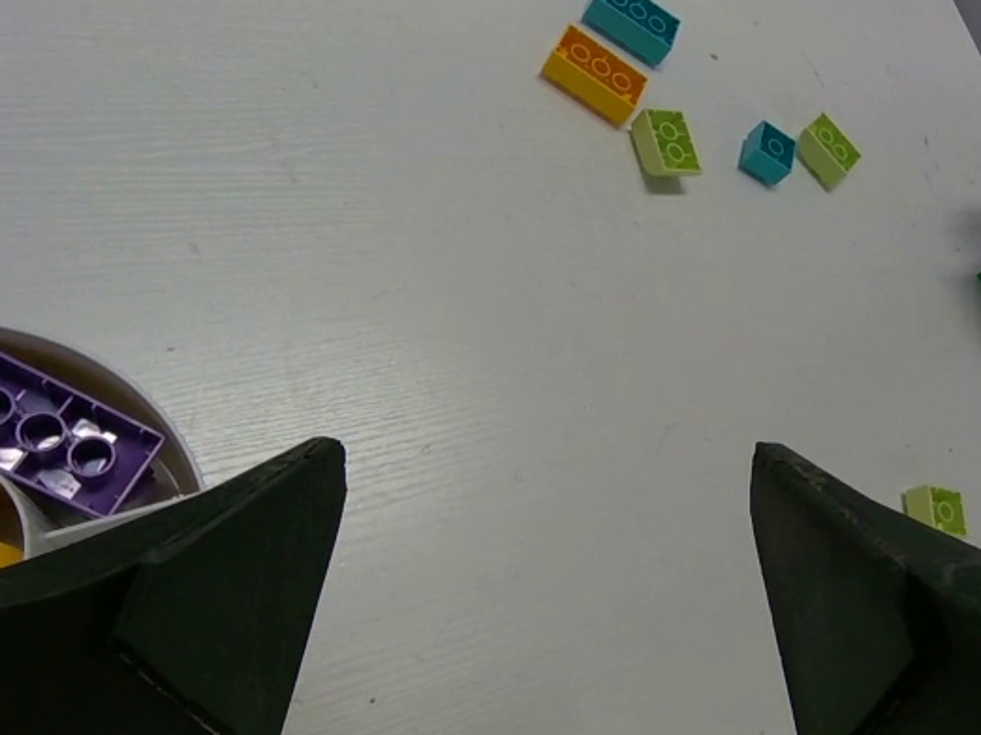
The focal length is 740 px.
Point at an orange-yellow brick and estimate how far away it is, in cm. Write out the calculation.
Pixel: (581, 64)
Endpoints: (555, 49), (635, 102)
Size in pixels = sqrt((635 - 555)^2 + (102 - 49)^2) = 96 px
Physical size: about 6.2 cm
Depth = focal length * physical size / size in pixels = 740 * 6.2 / 96 = 47.8 cm
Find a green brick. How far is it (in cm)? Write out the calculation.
Pixel: (829, 156)
Endpoints: (807, 130), (846, 174)
Size in pixels = sqrt((846 - 807)^2 + (174 - 130)^2) = 59 px
Physical size: about 4.4 cm
Depth = focal length * physical size / size in pixels = 740 * 4.4 / 59 = 55.2 cm
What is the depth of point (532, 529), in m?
0.376
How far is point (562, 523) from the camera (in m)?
0.384
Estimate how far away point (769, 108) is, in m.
0.576
